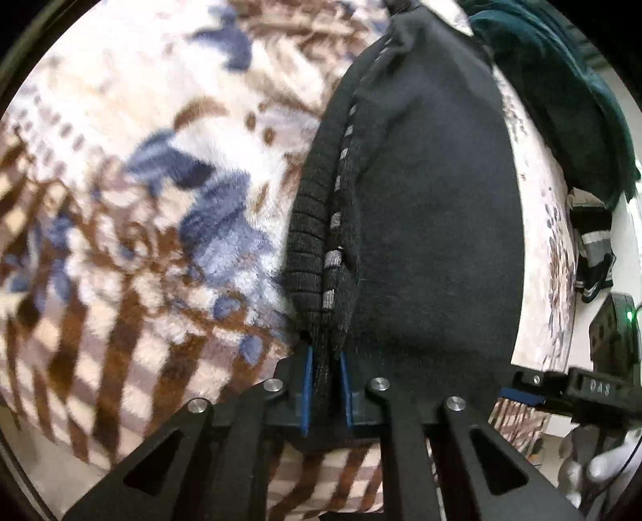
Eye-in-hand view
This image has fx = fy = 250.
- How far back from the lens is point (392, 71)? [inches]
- Roughly 6 inches.
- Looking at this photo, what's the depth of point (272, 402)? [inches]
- Around 3 inches.
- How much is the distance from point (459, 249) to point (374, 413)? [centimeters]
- Somewhere around 14 centimeters.
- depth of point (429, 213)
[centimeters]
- Depth: 15 centimeters.
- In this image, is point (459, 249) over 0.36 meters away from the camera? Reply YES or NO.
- NO
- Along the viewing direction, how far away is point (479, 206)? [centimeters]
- Somewhere near 17 centimeters.
